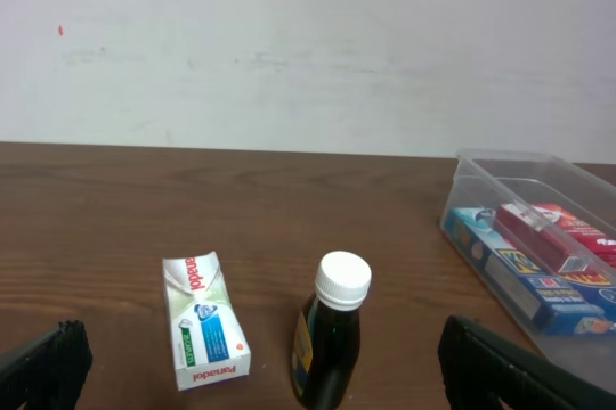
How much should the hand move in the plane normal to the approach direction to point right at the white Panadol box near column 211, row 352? left: 29 millimeters, then down: 125 millimeters
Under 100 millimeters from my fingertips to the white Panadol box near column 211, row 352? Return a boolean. false
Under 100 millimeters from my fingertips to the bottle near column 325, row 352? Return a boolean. false
